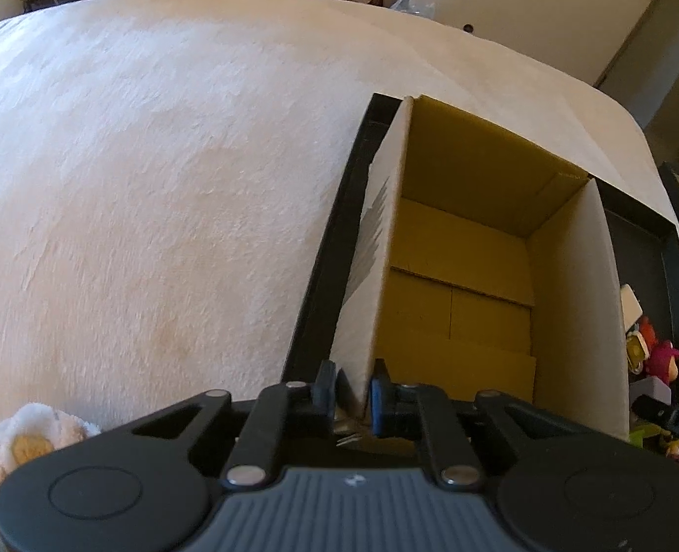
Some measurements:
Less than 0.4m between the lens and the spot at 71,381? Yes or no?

Yes.

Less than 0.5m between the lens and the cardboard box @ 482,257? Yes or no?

Yes.

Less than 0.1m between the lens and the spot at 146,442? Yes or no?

Yes.

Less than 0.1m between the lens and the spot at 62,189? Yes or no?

No.

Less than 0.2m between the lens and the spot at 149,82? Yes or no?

No.

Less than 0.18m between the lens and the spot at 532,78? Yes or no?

No.

